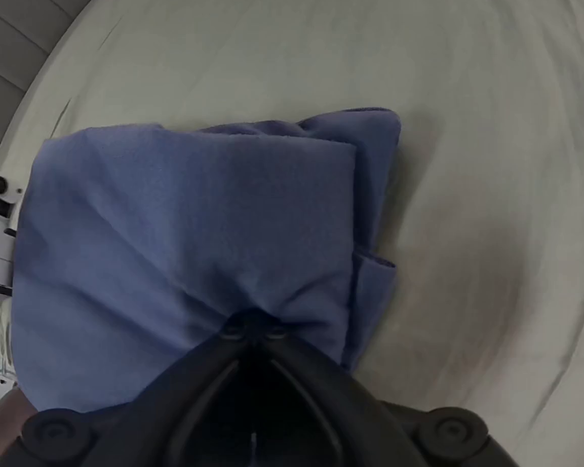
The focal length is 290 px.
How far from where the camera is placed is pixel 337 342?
9.4cm

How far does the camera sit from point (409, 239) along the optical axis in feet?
0.322

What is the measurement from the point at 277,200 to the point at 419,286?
5.7cm

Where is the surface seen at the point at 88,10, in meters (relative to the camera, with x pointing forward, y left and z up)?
(0.473, 0.538, 0.597)

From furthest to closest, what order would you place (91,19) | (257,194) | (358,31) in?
(91,19), (358,31), (257,194)

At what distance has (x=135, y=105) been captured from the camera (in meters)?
0.180

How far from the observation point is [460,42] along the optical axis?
0.103 meters

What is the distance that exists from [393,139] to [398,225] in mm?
31

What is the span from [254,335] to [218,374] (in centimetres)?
2.0

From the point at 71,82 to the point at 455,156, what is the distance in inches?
17.76

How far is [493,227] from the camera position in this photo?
0.087 meters

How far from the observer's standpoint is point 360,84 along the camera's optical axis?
117mm

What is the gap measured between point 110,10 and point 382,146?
0.555 metres

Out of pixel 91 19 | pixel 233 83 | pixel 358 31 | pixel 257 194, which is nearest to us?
pixel 257 194

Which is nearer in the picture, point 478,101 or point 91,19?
point 478,101

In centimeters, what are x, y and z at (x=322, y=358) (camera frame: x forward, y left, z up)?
(7.9, -1.0, -3.6)

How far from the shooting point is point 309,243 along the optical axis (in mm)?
94

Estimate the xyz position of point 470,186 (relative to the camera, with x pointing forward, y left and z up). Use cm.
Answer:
(9.3, -6.6, 1.5)

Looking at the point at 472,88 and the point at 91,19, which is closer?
the point at 472,88

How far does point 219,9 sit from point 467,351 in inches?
10.46

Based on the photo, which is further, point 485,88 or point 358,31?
point 358,31

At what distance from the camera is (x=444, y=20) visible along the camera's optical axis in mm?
108

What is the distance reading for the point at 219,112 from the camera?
14.3 centimetres
